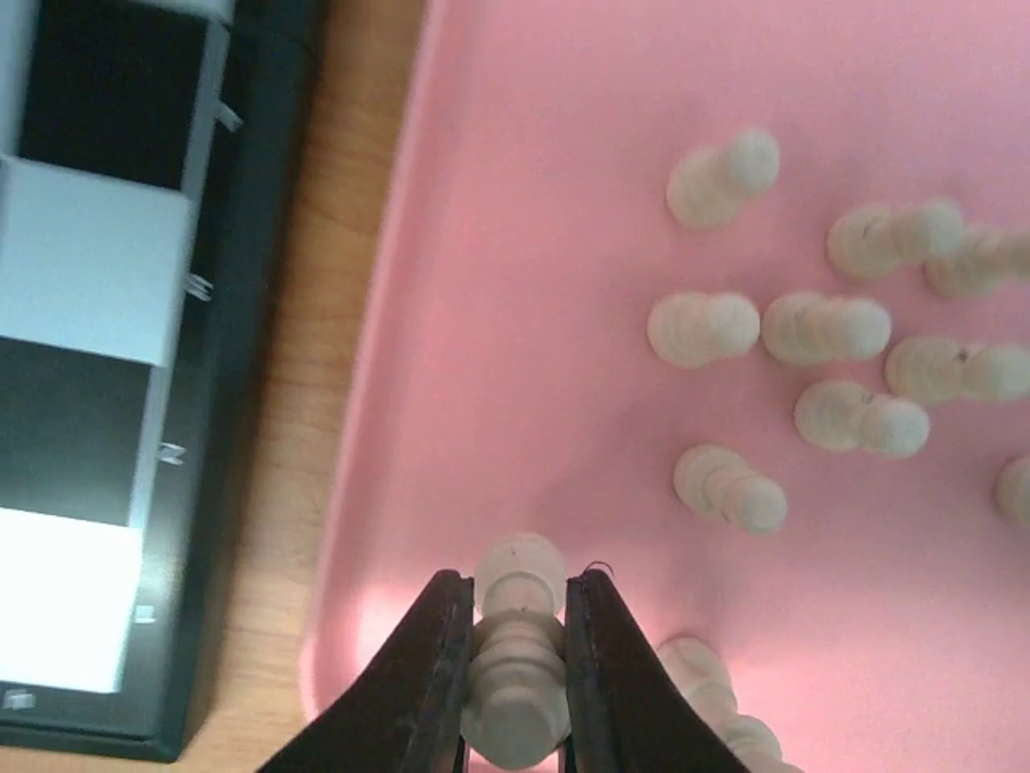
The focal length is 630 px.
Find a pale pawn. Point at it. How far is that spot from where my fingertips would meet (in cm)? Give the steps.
Where the fingertips would meet: pixel (522, 609), depth ~ 9.5 cm
Pale pawn: pixel (810, 329), depth ~ 12.6 cm
Ahead = object depth - fingertip depth = 12.6 - 9.5 = 3.1 cm
Right of the fingertips ~ 5.8 cm
Down from the fingertips ~ -4.5 cm
Distance = sqrt(ahead**2 + right**2 + down**2) = sqrt(3.1**2 + 5.8**2 + (-4.5)**2) = 8.0 cm
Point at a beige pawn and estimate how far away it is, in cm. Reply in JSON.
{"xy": [696, 329], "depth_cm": 11.9}
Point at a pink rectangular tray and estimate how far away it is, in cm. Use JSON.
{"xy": [517, 406], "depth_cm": 13.7}
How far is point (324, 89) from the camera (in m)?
0.131
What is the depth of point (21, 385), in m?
0.114
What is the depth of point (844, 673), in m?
0.149
